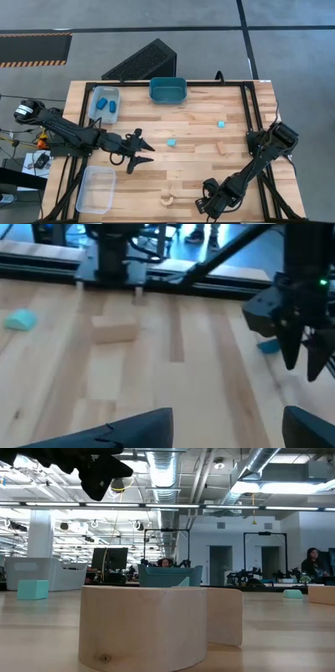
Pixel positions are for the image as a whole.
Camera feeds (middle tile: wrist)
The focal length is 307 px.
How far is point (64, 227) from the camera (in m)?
1.80
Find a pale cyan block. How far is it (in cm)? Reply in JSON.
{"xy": [19, 319], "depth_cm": 44.0}
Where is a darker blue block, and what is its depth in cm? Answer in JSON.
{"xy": [269, 345], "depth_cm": 49.9}
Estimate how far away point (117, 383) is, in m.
0.39
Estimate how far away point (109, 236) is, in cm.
53.0
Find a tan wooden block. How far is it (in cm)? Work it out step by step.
Location: (113, 330)
Edges: (92, 329), (138, 329)
Span in pixels = 138 - 92 = 46 px
Physical span ~ 6.5 cm
Depth = focal length * physical span / span in pixels = 307 * 6.5 / 46 = 43.4 cm
